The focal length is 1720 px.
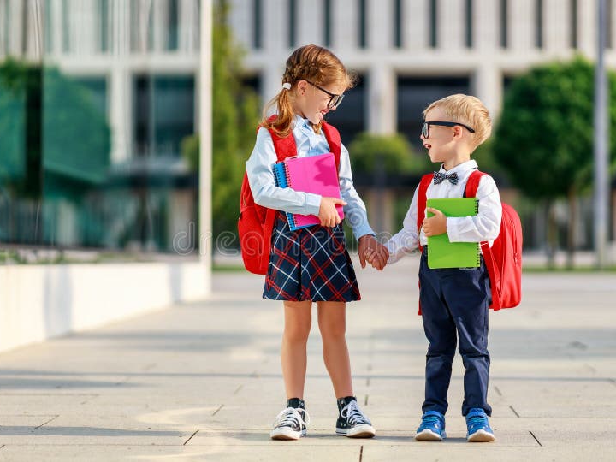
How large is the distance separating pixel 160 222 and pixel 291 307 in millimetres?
18685

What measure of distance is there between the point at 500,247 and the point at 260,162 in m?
1.07

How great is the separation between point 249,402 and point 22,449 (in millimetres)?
2457

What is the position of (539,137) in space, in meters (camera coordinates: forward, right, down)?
(54.44, 7.32, -2.97)

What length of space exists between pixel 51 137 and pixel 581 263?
1963 inches

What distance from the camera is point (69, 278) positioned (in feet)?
53.2

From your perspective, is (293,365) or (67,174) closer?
(293,365)

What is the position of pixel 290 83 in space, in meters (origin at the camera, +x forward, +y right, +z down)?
(7.46, -0.08, -0.64)

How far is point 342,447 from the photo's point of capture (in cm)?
693

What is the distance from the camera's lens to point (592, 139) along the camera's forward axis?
53.9 m

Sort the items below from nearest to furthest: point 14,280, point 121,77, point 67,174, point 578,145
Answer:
point 14,280
point 67,174
point 121,77
point 578,145

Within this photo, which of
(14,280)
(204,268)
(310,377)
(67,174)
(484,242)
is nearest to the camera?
(484,242)

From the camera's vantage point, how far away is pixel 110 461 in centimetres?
640

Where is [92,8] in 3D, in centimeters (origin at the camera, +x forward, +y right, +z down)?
(1993, -250, -258)

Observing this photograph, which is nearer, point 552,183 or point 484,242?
point 484,242

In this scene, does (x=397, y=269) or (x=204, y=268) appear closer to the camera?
(x=204, y=268)

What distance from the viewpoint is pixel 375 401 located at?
9.23 metres

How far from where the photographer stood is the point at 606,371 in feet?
37.8

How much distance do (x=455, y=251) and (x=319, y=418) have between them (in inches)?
62.0

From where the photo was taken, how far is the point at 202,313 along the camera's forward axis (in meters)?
21.3

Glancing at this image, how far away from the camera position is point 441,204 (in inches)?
277

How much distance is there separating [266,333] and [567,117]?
3925 cm

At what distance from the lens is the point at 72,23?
59.7ft
